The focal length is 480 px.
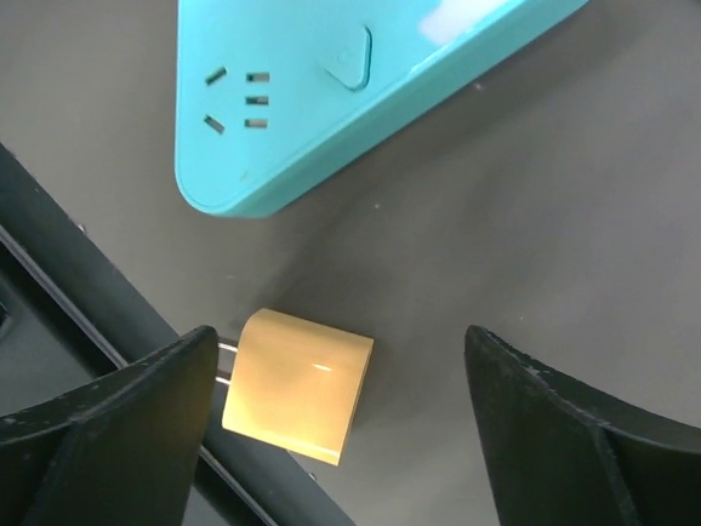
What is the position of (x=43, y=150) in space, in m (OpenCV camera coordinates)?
(-0.122, -0.045, 0.188)

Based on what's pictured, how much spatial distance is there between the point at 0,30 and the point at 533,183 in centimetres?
20.8

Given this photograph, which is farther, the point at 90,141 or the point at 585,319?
the point at 90,141

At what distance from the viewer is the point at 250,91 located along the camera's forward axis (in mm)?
136

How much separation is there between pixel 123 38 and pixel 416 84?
12.0 cm

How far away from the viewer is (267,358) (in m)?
0.158

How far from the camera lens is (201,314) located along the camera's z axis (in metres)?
0.186

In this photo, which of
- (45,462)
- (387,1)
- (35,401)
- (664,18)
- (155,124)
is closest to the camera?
(45,462)

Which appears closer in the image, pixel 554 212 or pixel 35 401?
pixel 554 212

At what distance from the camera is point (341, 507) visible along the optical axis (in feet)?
0.617

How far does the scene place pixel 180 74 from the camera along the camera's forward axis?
0.144 metres

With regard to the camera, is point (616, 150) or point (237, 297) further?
point (237, 297)

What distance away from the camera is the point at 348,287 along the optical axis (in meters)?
0.175

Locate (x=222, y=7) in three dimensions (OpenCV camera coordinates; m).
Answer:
(-0.037, -0.073, 0.137)

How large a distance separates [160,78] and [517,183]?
0.441 ft

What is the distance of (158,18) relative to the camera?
173mm

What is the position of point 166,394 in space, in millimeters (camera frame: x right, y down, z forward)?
(-41, 29, 104)

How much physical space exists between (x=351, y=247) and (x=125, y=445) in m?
0.104

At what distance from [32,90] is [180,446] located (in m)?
0.157

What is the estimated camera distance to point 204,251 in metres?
0.183

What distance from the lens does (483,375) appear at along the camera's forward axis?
127 mm

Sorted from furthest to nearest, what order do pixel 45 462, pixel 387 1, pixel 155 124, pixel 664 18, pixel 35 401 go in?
pixel 35 401 → pixel 155 124 → pixel 664 18 → pixel 387 1 → pixel 45 462

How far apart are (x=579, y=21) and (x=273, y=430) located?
0.167 m
